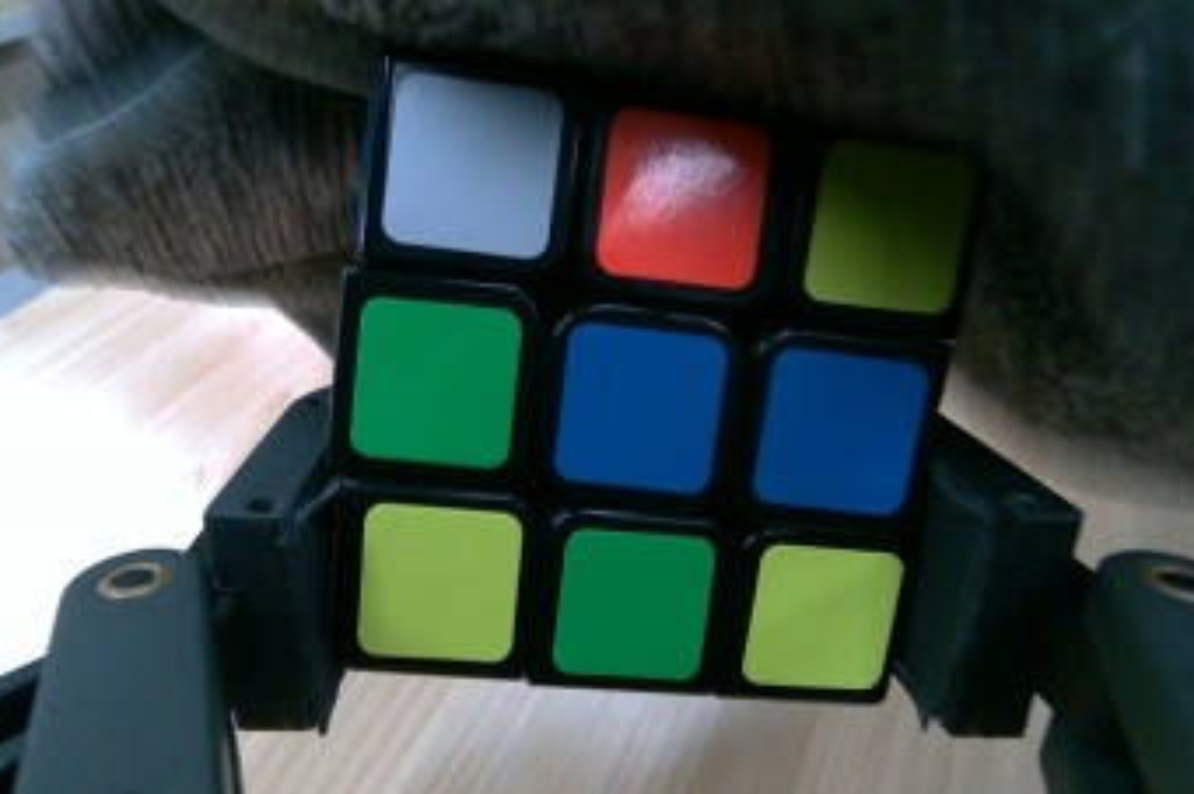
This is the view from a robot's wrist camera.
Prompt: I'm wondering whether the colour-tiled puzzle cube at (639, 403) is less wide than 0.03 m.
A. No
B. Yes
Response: A

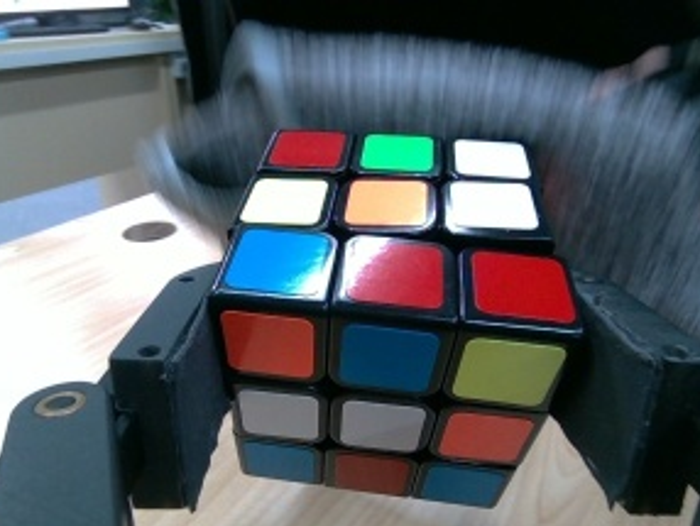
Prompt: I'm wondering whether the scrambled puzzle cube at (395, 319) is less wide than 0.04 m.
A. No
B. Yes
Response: A

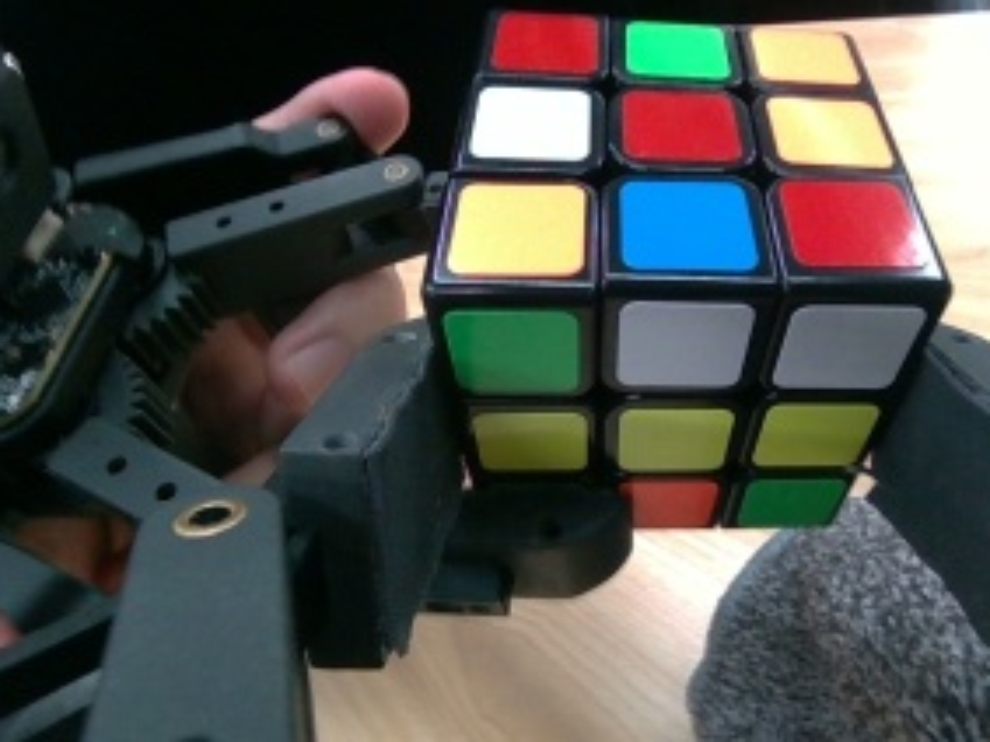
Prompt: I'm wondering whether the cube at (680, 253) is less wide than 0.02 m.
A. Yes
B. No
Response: B

